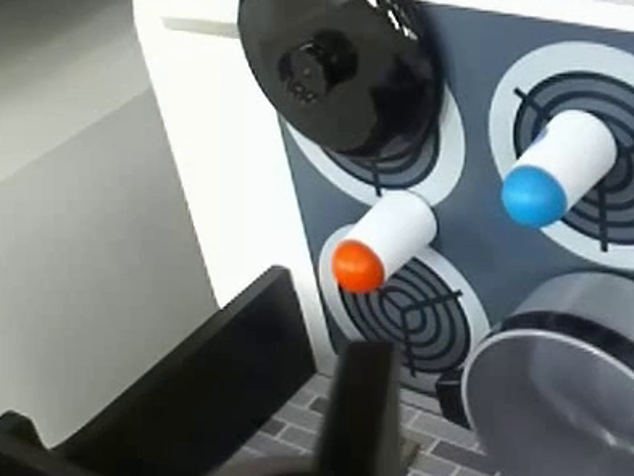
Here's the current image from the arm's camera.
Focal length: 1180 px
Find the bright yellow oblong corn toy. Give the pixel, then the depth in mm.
No bright yellow oblong corn toy visible
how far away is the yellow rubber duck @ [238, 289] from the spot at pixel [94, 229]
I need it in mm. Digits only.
Not in frame
What distance separates the stove @ [476, 215] from the camera, in mm? Digits only.
600
